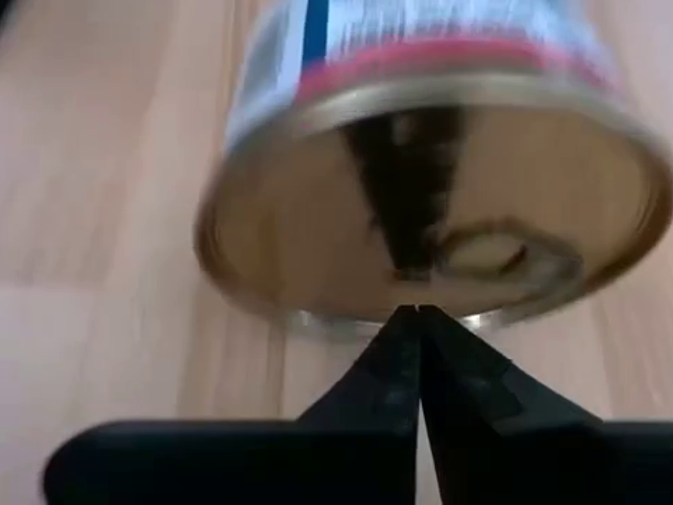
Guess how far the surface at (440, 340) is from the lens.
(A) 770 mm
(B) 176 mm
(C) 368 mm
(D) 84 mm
D
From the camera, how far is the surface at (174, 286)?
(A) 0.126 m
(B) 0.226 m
A
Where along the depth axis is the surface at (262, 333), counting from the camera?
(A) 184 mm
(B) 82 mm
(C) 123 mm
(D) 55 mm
C
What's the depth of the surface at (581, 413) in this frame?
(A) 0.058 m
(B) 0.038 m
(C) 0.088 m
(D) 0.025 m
A
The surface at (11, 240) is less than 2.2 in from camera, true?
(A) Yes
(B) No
B
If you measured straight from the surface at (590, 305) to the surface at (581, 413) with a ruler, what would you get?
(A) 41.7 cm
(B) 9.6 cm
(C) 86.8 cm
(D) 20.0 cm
B
